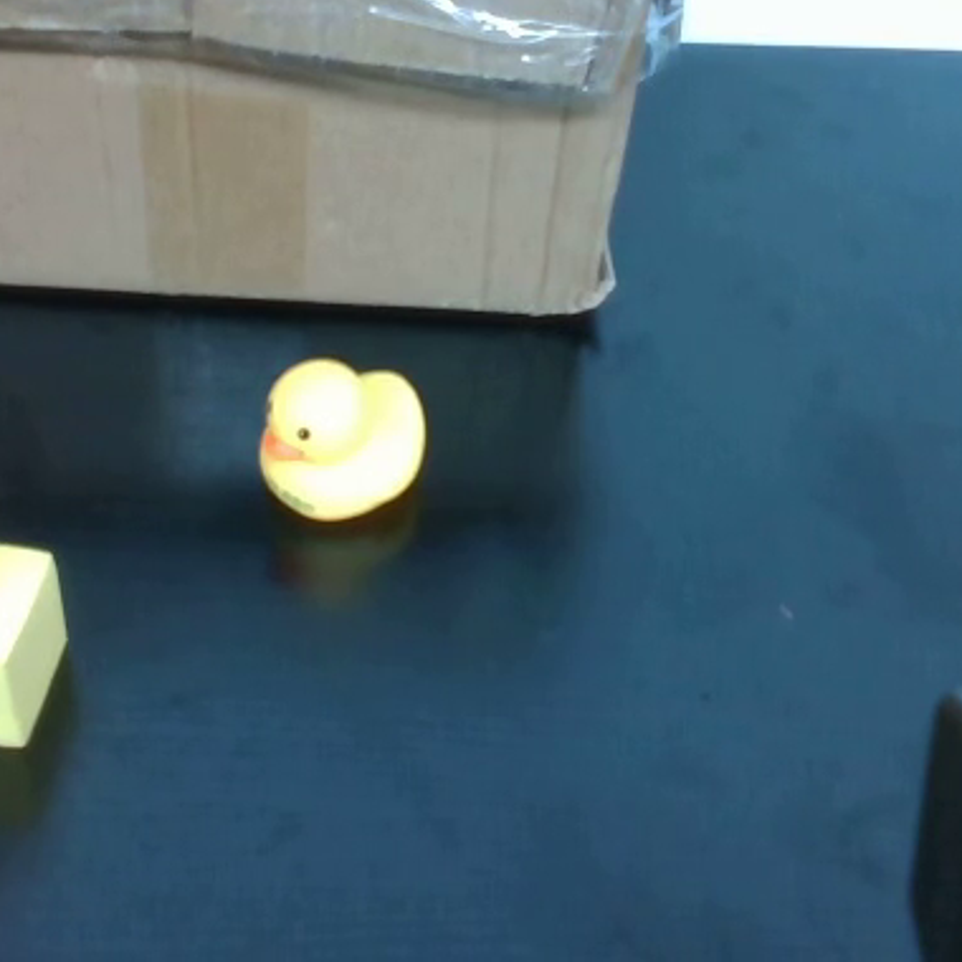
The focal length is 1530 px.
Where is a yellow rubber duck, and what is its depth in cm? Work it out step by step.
Position in the image: (345, 436)
Edges: (264, 440), (424, 440)
Span in pixels = 424 - 264 = 160 px
Physical span ≈ 4.8 cm
Distance from the camera = focal length * physical span / span in pixels = 1530 * 4.8 / 160 = 45.9 cm
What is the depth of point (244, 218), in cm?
49.1
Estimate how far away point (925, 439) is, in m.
0.488
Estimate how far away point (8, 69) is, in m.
0.453
